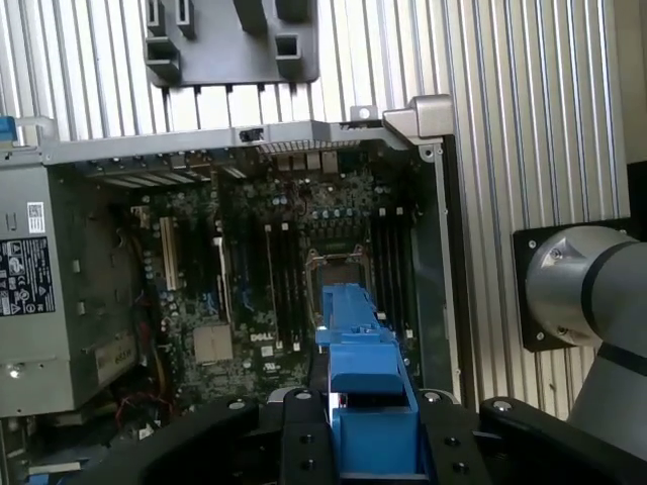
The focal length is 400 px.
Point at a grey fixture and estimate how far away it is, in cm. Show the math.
Position in the image: (227, 41)
Opposite edges: (147, 43), (318, 43)
Apparent size = 318 - 147 = 171 px
True size ≈ 20.1 cm
Depth = focal length × true size / apparent size = 400 × 20.1 / 171 = 47.0 cm
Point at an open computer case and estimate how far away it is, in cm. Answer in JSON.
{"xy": [234, 136], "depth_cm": 33.1}
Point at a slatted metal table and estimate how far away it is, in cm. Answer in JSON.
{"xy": [526, 112], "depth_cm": 51.4}
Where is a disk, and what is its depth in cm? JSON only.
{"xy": [366, 399], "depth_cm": 11.0}
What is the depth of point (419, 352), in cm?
49.7
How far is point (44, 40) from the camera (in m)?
0.487
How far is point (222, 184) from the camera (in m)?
0.455
